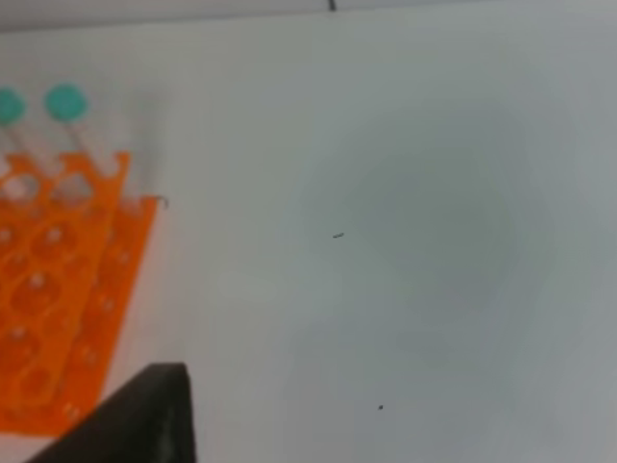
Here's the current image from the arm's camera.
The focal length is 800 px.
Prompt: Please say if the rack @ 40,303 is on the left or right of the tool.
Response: Left.

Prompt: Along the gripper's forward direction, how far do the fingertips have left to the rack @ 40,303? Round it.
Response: 11 inches.

